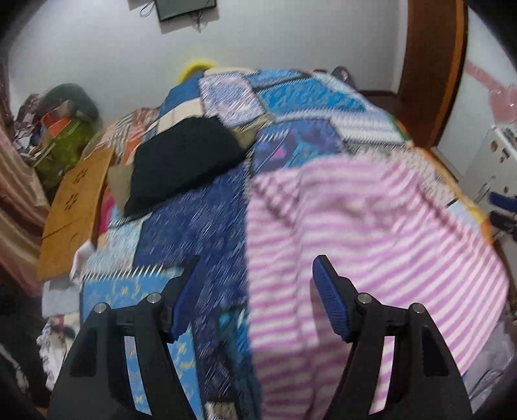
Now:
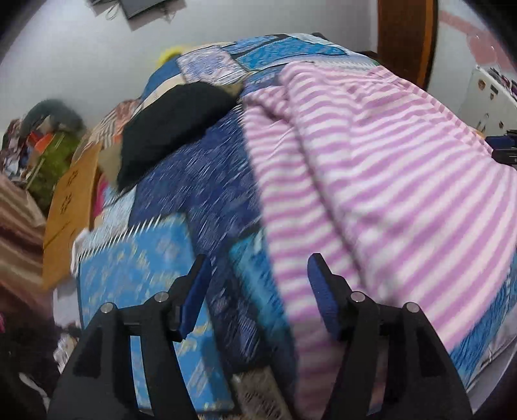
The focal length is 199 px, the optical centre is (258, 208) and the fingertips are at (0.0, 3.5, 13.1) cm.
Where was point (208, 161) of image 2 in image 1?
[211, 219]
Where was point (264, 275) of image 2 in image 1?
[241, 344]
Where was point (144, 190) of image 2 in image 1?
[150, 231]
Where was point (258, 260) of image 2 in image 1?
[238, 332]
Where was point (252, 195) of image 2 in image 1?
[243, 280]
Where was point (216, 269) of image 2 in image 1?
[206, 326]
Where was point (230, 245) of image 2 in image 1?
[220, 313]
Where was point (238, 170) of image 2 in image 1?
[235, 247]
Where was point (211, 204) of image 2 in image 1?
[208, 269]
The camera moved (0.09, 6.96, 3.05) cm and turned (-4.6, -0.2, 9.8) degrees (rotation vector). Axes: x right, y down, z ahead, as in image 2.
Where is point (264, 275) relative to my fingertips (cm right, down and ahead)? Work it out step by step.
Match in image 1: (241, 344)
Lens distortion: too large to triangulate
Estimated depth ≈ 13.7 cm
Right of the camera ≈ 0.4 cm
Down from the camera ≈ 4.8 cm
From the fingertips = (right, down, depth) − fingertips = (0.4, 4.8, 13.7) − (0.0, 3.5, 13.1) = (0.4, 1.3, 0.6) cm
Would closing now pinch that exact spot? maybe
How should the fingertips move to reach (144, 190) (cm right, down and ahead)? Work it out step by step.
Match in image 1: (150, 231)
Lens distortion: too large to triangulate
Estimated depth ≈ 25.7 cm
Right of the camera ≈ -16.8 cm
Down from the camera ≈ -2.6 cm
From the fingertips = (right, down, depth) − fingertips = (-16.8, -2.6, 25.7) − (0.0, 3.5, 13.1) = (-16.8, -6.1, 12.6) cm
Would closing now pinch that exact spot? no
